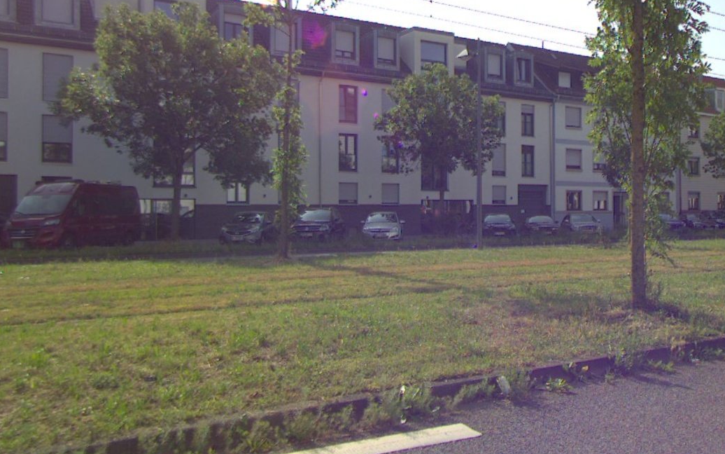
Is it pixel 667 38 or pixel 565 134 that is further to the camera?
pixel 565 134

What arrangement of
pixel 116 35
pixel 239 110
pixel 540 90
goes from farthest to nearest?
pixel 540 90, pixel 239 110, pixel 116 35

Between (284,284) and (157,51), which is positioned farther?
(157,51)

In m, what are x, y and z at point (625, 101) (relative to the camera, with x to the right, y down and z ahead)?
(3.13, -1.42, 7.85)

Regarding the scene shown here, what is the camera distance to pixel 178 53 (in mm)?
26366

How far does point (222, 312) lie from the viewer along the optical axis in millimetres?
7716

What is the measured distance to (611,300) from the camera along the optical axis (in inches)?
305

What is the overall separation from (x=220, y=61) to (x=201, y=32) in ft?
5.94

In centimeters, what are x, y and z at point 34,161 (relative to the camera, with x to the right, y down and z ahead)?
(-1514, -298, 3407)

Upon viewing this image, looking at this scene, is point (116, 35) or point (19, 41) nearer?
point (116, 35)

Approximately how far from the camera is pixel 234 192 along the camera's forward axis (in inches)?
1527

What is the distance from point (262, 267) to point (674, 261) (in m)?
8.36

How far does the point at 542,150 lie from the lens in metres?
49.0

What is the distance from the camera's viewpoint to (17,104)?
111 ft

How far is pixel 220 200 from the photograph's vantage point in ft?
126

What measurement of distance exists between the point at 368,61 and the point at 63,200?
74.8 ft

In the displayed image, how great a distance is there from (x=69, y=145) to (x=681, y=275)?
31075 mm

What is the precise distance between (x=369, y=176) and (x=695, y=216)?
67.1 ft

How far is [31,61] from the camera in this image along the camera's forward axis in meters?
33.8

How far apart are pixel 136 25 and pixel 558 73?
3448 centimetres

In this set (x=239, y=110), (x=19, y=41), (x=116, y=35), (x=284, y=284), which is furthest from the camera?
(x=19, y=41)

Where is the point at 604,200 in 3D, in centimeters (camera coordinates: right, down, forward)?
(1891, -197, 5207)

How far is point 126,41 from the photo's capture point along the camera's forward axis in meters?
25.7
